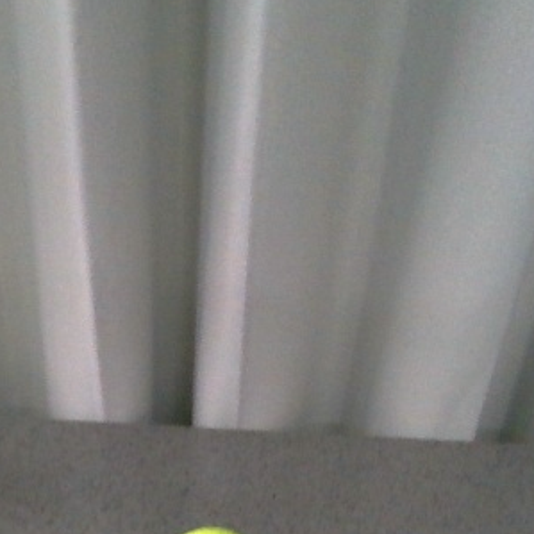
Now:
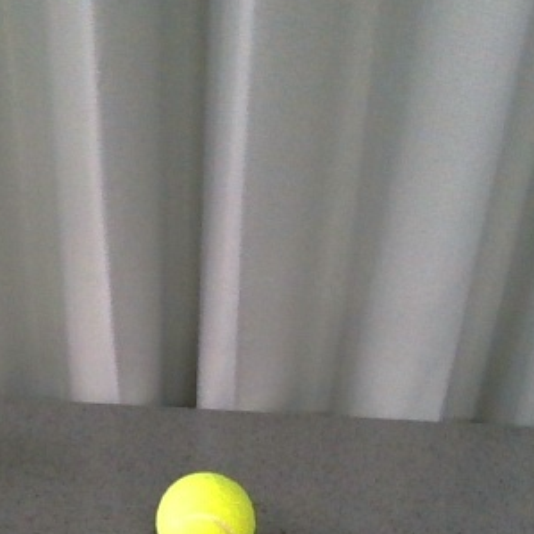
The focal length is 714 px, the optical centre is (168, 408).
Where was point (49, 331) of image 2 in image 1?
[21, 338]
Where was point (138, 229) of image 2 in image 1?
[125, 221]
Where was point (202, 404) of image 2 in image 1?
[200, 420]
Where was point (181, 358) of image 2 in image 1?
[175, 368]
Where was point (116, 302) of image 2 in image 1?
[100, 307]
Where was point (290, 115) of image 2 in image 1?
[310, 83]
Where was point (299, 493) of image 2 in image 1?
out of view
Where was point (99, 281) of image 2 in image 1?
[78, 282]
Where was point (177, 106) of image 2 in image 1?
[172, 72]
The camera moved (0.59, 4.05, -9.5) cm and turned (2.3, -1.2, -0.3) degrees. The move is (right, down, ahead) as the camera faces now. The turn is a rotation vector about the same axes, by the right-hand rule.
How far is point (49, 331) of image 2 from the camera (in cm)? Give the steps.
Match in image 1: (21, 338)
Lens distortion: small
Corrected for the turn = (21, 338) rotated by (-2.3, 1.2, 0.3) degrees = (37, 366)
Disparity in y = 366 - 331 = 35 px
Pixels from centre = 366 - 408 = -42 px
Depth = (focal length * move down - pixels from centre * move ahead) / disparity = (714 * 4.05 - (-42) * (-9.5)) / 35 = (2891.7 - 399) / 35 = 2492.7 / 35 = 71.2 cm
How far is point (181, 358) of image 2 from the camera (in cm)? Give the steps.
Match in image 1: (175, 368)
Lens distortion: small
Corrected for the turn = (175, 368) rotated by (-2.3, 1.2, 0.3) degrees = (190, 397)
Disparity in y = 397 - 358 = 39 px
Pixels from centre = 397 - 408 = -11 px
Depth = (focal length * move down - pixels from centre * move ahead) / disparity = (714 * 4.05 - (-11) * (-9.5)) / 39 = (2891.7 - 104.5) / 39 = 2787.2 / 39 = 71.5 cm
